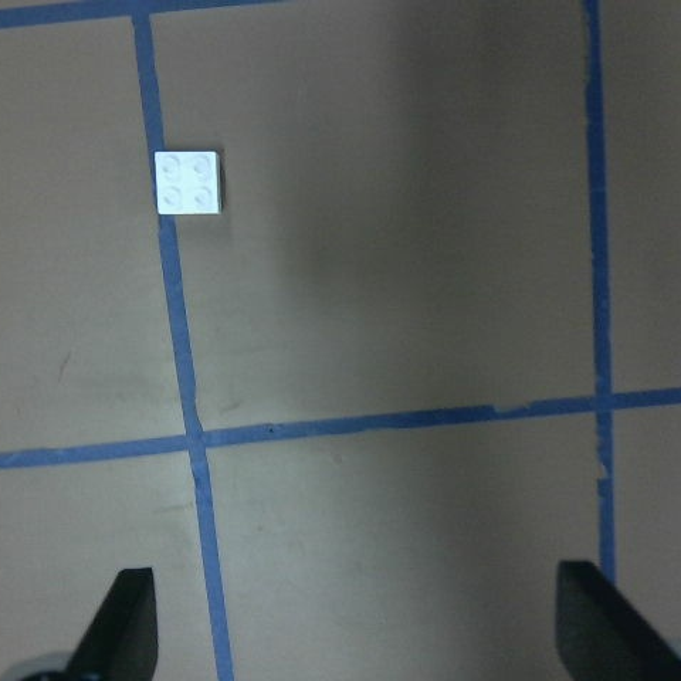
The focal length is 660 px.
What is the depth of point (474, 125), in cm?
36.0
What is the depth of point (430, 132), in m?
0.36
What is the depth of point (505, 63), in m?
0.35
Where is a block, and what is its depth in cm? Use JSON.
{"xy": [187, 176], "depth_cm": 34.5}
